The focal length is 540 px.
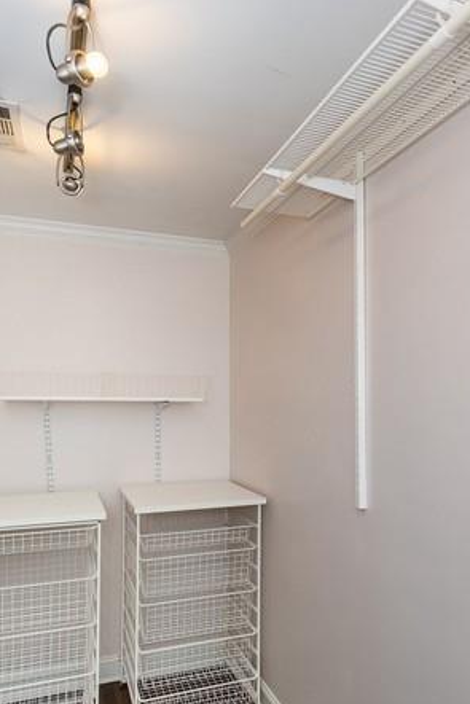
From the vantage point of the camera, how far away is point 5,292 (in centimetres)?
274

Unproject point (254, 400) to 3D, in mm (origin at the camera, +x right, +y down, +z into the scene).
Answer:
(98, 250, 2678)

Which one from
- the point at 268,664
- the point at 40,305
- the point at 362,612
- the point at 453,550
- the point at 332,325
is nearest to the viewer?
the point at 453,550

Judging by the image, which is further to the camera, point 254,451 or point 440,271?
point 254,451

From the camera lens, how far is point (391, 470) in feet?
5.09

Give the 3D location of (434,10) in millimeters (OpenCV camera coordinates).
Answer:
(379, -641, 1061)

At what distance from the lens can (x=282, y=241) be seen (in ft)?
7.94

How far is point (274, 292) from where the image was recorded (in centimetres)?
248

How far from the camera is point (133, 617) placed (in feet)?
8.13

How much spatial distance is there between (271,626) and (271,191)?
73.1 inches

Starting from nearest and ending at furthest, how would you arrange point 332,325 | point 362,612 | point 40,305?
point 362,612, point 332,325, point 40,305

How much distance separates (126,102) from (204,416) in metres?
1.71

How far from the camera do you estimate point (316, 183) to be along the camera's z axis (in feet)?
5.74

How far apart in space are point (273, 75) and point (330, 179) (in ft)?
1.17

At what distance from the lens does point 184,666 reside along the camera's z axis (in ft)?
8.98

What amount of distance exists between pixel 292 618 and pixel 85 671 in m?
1.16

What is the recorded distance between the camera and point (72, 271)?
2.86 metres

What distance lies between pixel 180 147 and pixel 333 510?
55.7 inches

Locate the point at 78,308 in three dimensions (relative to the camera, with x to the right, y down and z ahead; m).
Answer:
(-0.81, -0.22, 2.86)

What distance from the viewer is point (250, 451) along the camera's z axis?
2702 millimetres

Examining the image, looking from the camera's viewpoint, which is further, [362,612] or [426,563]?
[362,612]

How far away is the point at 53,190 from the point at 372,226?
56.6 inches
